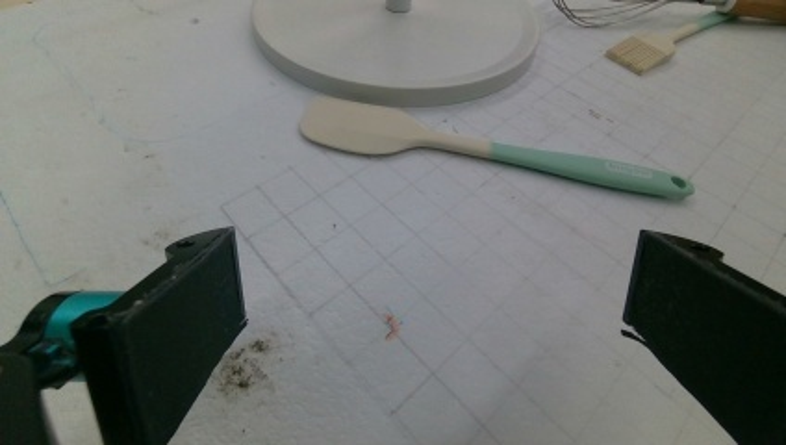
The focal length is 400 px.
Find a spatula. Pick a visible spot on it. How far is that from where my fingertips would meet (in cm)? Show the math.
Where the fingertips would meet: at (427, 248), depth ~ 11.4 cm
Spatula: at (481, 147), depth ~ 21.3 cm
Forward = object depth - fingertip depth = 21.3 - 11.4 = 9.9 cm
Right of the fingertips ~ 3.7 cm
Down from the fingertips ~ -4.7 cm
Distance = sqrt(forward**2 + right**2 + down**2) = sqrt(9.9**2 + 3.7**2 + (-4.7)**2) = 11.6 cm
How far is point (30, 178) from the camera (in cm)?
18.9
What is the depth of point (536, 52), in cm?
28.9
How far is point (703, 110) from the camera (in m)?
0.257
